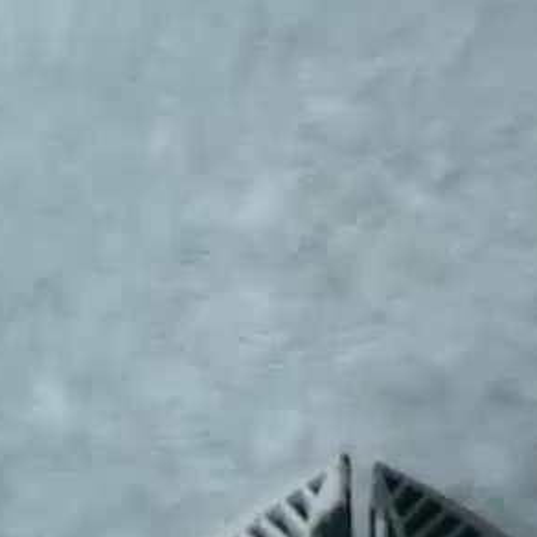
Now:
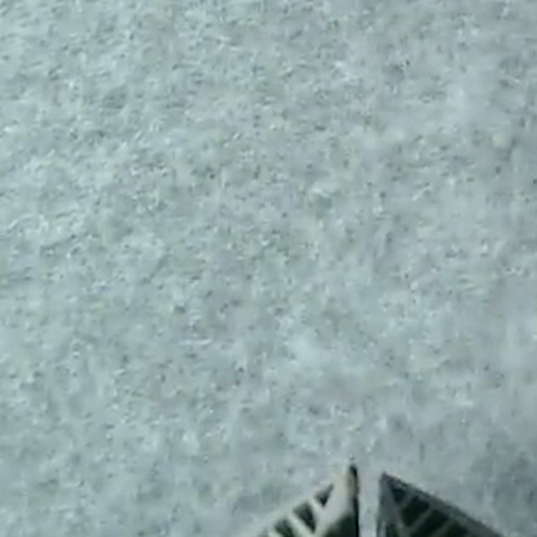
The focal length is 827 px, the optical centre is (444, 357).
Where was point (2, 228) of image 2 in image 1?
out of view
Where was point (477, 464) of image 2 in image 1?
out of view
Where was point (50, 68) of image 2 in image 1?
out of view
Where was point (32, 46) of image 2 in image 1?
out of view
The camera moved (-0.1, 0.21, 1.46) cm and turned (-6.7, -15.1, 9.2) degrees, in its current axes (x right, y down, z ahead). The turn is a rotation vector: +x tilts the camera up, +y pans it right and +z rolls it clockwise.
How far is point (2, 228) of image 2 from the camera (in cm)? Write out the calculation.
In image 1: out of view, so can't triangulate
Depth by eye ≈ 22.3 cm
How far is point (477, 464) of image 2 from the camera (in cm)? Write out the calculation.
In image 1: out of view, so can't triangulate
Depth by eye ≈ 18.3 cm
